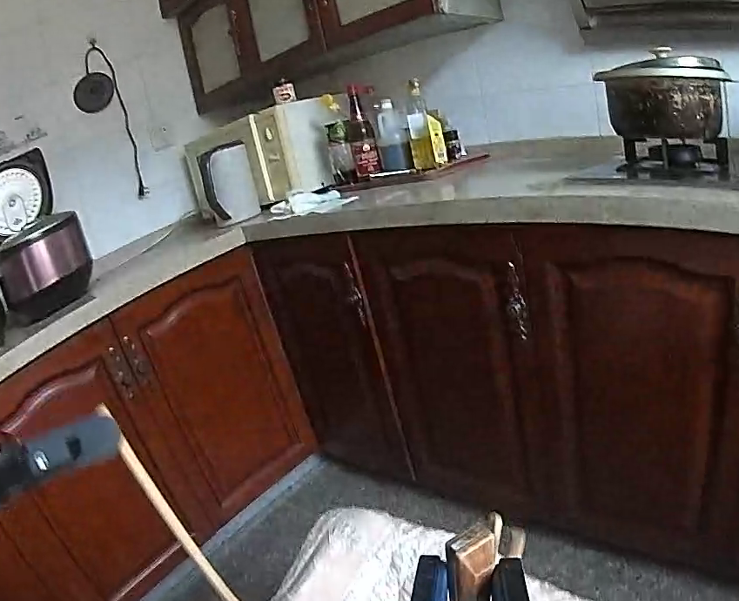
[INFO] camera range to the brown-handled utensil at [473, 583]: 10 centimetres
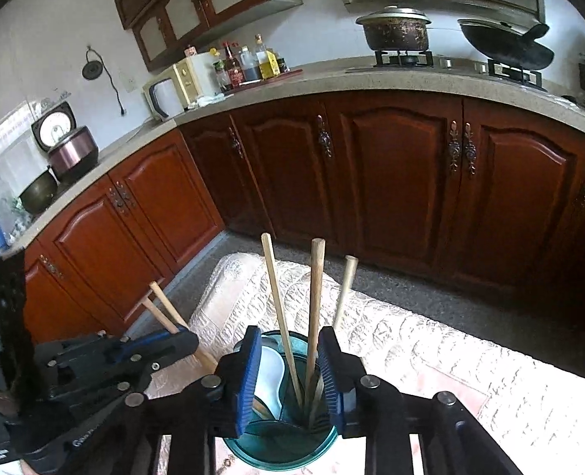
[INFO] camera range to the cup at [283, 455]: 16 centimetres
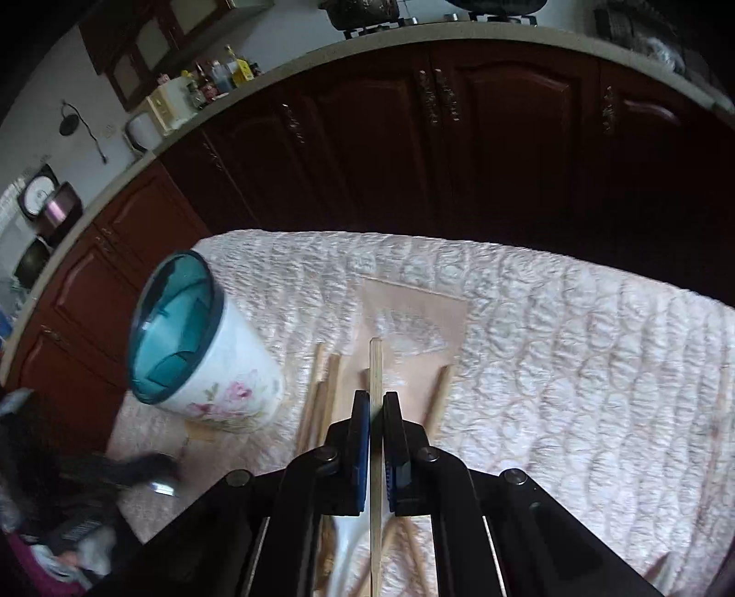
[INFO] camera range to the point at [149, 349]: 20 centimetres
